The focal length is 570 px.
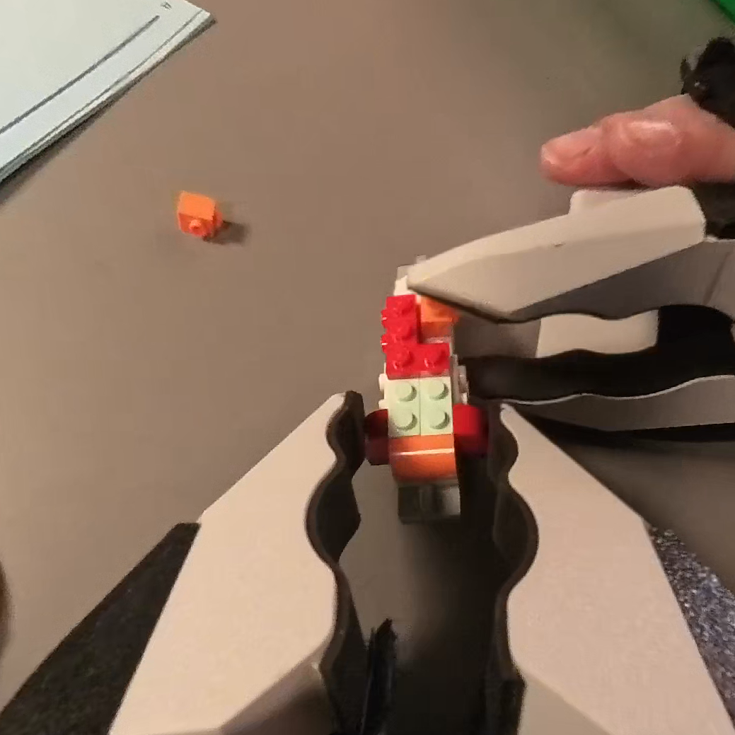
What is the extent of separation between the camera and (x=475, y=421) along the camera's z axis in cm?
13.6

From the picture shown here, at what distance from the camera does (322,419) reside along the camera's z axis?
0.123 meters

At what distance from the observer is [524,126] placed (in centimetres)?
25.2

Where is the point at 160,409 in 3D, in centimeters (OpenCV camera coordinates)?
(-5.5, 1.3, 16.1)

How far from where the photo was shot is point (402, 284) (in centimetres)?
17.6

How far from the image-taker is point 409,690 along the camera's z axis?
0.135m

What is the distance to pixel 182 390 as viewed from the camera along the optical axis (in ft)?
0.541

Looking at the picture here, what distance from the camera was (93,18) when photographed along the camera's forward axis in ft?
0.739

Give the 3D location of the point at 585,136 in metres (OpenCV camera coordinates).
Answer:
(0.057, -0.057, 0.153)

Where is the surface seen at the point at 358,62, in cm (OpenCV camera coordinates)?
(-0.1, -11.4, 24.6)

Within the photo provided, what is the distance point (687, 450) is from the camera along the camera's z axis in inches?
7.44

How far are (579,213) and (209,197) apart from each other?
120mm

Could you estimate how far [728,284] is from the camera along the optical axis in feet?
0.416
